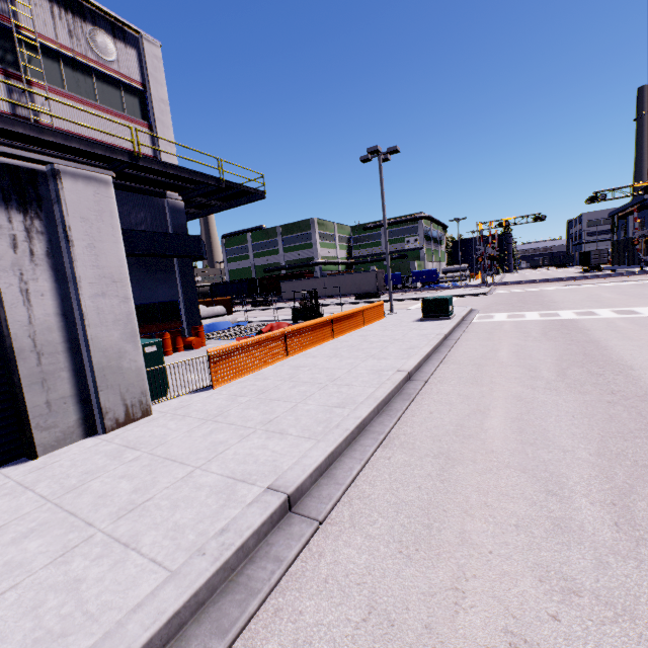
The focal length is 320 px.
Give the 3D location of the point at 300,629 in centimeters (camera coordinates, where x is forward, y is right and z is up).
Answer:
(251, -18, -236)

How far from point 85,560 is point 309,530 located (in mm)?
2140

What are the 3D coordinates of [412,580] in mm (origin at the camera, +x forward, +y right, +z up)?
(2811, 769, -2226)

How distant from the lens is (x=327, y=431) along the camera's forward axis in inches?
206

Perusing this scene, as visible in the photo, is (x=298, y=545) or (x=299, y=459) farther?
(x=299, y=459)

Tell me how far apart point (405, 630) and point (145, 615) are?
196 centimetres

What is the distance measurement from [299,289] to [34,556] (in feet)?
143

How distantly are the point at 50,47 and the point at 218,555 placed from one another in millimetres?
18414

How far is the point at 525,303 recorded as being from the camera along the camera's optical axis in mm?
21531

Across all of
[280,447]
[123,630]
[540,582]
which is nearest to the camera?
[123,630]

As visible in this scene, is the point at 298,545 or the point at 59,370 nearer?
the point at 298,545

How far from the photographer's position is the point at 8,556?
3236 mm

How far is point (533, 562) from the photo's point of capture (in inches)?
113

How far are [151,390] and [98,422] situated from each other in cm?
165

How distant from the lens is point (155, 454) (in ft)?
16.7

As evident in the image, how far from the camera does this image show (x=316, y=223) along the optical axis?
61094 mm

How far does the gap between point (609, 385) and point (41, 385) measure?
10.6 m

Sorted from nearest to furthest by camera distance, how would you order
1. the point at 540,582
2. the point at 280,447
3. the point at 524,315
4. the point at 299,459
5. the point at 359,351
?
1. the point at 540,582
2. the point at 299,459
3. the point at 280,447
4. the point at 359,351
5. the point at 524,315

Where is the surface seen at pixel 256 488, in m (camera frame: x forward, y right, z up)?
(3.92, -0.81, -1.99)

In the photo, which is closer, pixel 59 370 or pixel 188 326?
pixel 59 370

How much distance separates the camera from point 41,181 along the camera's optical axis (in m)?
5.54

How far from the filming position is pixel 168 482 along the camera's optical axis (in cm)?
425

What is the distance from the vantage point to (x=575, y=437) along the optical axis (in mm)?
4773
